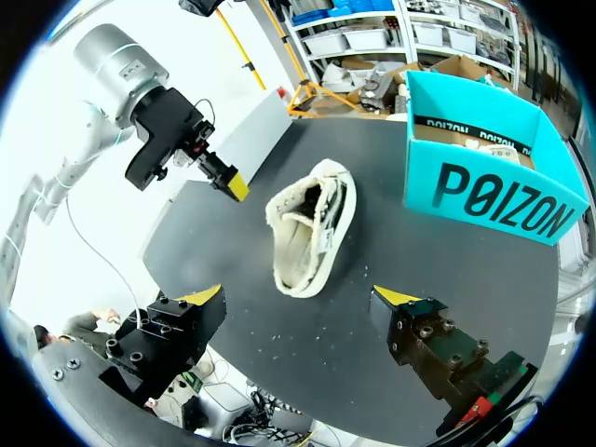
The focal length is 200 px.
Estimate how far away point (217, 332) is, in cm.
32.5
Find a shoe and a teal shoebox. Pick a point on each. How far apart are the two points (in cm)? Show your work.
Shoe: pixel (309, 202), depth ≈ 33.5 cm
Teal shoebox: pixel (445, 115), depth ≈ 32.9 cm
Offset across the image ≈ 40.8 cm
Depth offset = 33.5 - 32.9 = 0.6 cm
Total distance = sqrt(offset across the image^2 + depth offset^2) = sqrt(40.8^2 + 0.6^2) = 40.8 cm
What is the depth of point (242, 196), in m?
0.266
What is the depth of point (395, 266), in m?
0.277
